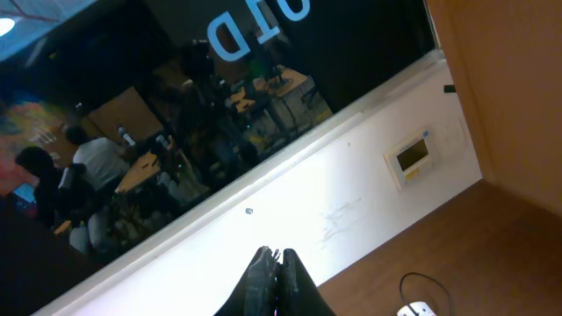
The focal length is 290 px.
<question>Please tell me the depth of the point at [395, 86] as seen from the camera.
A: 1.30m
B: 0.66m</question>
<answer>B</answer>
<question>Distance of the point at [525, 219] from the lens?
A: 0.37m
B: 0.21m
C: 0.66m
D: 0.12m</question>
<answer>C</answer>
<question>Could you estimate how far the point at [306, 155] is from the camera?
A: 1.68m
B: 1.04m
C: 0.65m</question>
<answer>C</answer>
